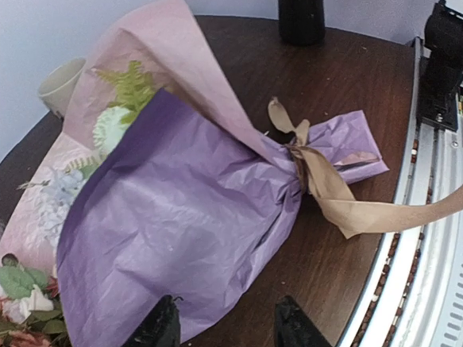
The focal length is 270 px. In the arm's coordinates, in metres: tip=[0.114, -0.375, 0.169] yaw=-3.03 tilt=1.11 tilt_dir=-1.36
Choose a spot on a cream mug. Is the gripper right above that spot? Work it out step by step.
Cream mug: at (56, 98)
Going straight down, the gripper lands at: (257, 332)
Error right in the picture ≈ -0.238 m
Error up in the picture ≈ 0.244 m
Picture right, in the arm's axes = (cos(yaw), sin(yaw)) = (cos(-3.03), sin(-3.03)) = (-0.994, -0.111)
Picture up, in the arm's axes = (-sin(yaw), cos(yaw)) = (0.111, -0.994)
Move = error right * picture right + error up * picture up = -0.238 * (-0.994, -0.111) + 0.244 * (0.111, -0.994) = (0.264, -0.216) m
Goal = tip + move = (0.114, -0.375) + (0.264, -0.216) = (0.378, -0.591) m
Length of the move = sqrt(0.264^2 + (-0.216)^2) = 0.341 m
Lined up (within 0.02 m)? 0.341 >= 0.02, so no
